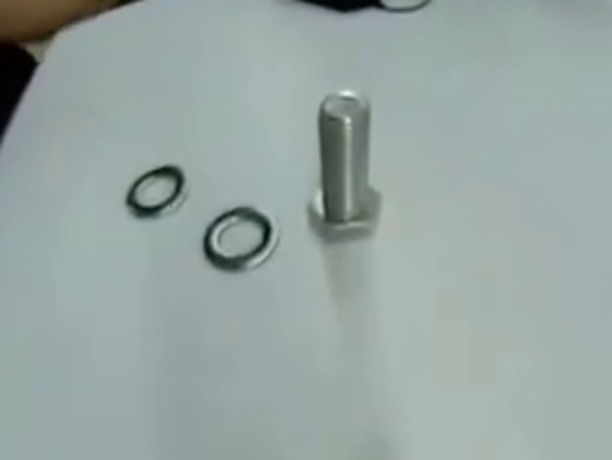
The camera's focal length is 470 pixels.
depth to the surface at column 586, row 161 (centimeters): 24.3
the surface at column 289, row 211–the surface at column 90, row 41 distance (centimeters): 31.5
the surface at column 514, row 155 range from camera (centimeters): 24.7
range to the surface at column 130, row 371 (centimeters): 18.8
distance from camera to the surface at column 412, row 128 (centimeters): 26.4
distance from the surface at column 412, row 128 to the surface at column 405, row 353 (centimeters): 13.9
the surface at column 130, row 371 to the surface at column 586, row 161 dist (centimeters): 26.4
the surface at column 405, row 353 depth (centimeters): 18.0
